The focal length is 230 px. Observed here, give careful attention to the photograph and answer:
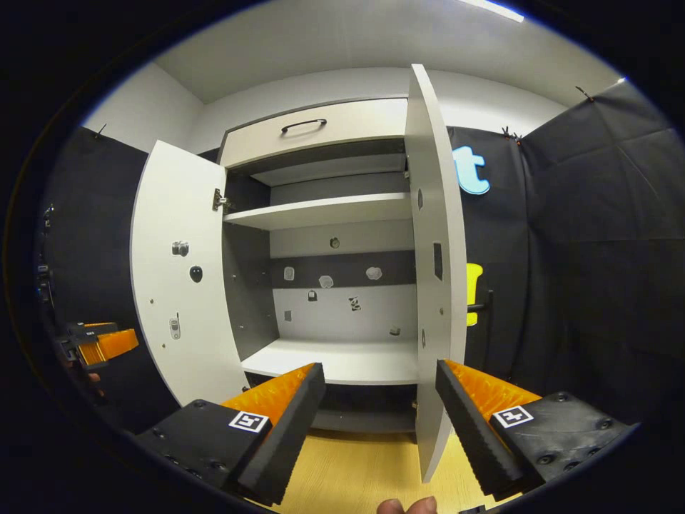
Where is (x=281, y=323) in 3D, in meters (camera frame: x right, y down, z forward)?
(-0.116, 0.137, 0.396)

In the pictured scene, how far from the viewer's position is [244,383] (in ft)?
0.848

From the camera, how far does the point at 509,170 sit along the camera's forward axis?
16.38 inches

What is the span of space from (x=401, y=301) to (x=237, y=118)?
88.6 centimetres

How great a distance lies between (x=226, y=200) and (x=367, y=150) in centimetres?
19.5

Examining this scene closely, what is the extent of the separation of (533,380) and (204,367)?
0.632 m

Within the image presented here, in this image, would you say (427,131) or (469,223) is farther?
(469,223)

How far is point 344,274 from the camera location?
0.378 meters

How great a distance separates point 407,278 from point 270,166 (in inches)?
11.14

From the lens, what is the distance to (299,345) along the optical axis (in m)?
0.357

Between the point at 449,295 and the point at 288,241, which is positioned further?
the point at 288,241

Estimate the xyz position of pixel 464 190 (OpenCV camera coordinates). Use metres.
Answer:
(0.261, -0.169, 0.427)

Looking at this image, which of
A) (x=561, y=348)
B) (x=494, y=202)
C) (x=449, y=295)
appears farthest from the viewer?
(x=494, y=202)

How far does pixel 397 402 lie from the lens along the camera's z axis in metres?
0.265

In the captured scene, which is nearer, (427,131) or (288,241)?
(427,131)

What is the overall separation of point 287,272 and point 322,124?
10.72 inches

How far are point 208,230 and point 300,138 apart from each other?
0.162m

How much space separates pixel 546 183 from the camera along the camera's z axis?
32.9 centimetres

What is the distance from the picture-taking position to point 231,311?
0.279 metres

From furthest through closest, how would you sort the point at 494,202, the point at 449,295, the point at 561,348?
1. the point at 494,202
2. the point at 561,348
3. the point at 449,295

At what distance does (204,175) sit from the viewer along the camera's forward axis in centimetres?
22.4

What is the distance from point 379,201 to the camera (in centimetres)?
23.8

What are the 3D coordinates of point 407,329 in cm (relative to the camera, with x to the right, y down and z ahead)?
(10.7, 13.9, 35.5)
